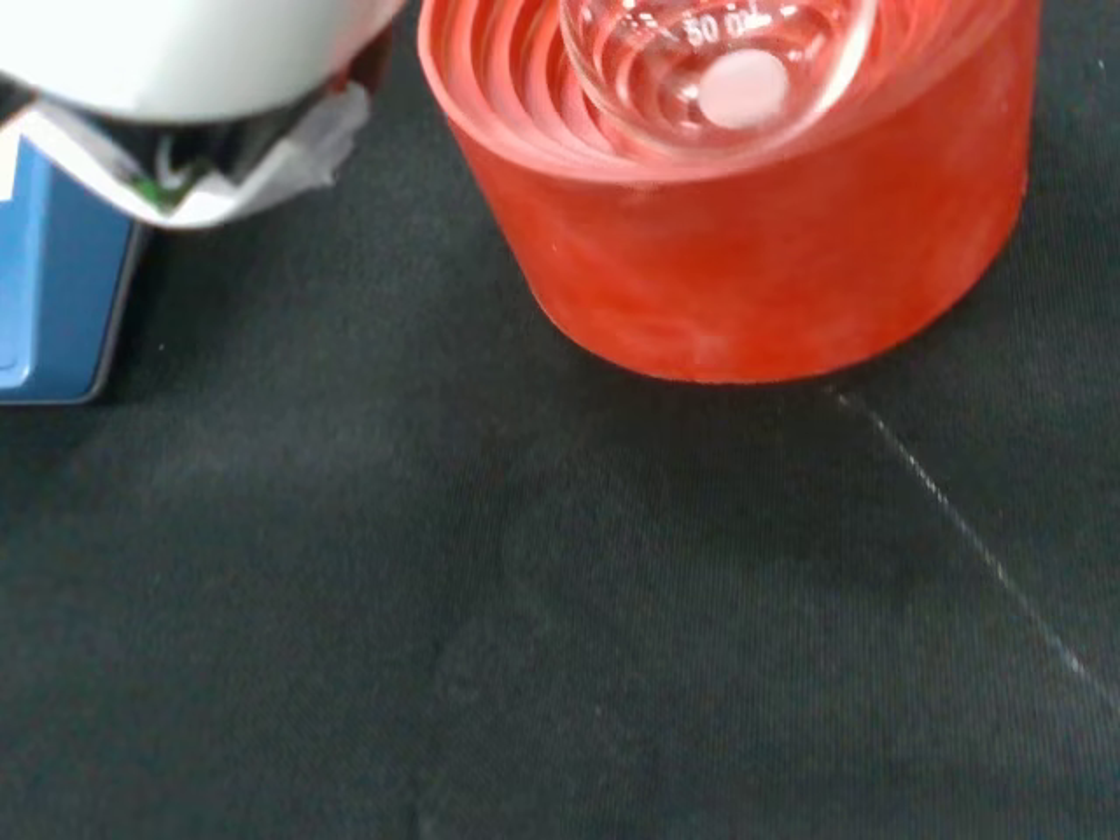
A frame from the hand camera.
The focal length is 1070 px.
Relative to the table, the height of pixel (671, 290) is 2.4 centimeters.
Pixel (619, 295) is 2.1 centimeters above the table.
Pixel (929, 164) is 3.4 centimeters above the table.
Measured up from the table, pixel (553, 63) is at 3.4 centimeters.
